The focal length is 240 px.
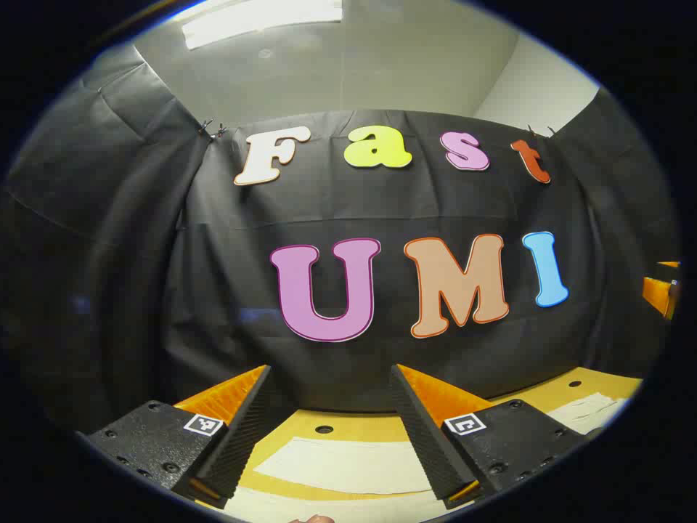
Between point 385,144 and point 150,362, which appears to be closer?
point 150,362

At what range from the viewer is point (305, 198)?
0.680 metres

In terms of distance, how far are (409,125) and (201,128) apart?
966 millimetres

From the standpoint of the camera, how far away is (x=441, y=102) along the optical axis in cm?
159.6

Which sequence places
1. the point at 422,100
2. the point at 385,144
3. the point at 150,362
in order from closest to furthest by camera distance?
the point at 150,362, the point at 385,144, the point at 422,100

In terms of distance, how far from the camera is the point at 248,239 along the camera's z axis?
651 millimetres

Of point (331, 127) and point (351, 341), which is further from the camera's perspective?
point (331, 127)

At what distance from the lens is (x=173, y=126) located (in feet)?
1.913

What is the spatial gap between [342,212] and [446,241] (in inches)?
12.51

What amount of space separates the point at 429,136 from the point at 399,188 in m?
0.372

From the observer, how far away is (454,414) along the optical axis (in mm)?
81

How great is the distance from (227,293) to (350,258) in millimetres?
382

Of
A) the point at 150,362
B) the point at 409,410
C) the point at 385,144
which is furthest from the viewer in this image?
the point at 385,144

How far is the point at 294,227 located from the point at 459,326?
0.574 metres

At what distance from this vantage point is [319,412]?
0.620m

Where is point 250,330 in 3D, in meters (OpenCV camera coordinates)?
(-0.280, 0.224, 0.597)

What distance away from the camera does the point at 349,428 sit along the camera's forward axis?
20.53 inches

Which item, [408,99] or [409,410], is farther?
[408,99]

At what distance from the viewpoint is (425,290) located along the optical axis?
595 mm

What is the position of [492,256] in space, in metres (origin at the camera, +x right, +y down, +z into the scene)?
(0.440, -0.018, 0.612)

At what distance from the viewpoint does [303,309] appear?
0.597 meters

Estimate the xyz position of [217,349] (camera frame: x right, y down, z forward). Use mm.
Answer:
(-401, 307, 588)

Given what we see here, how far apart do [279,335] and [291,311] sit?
89mm
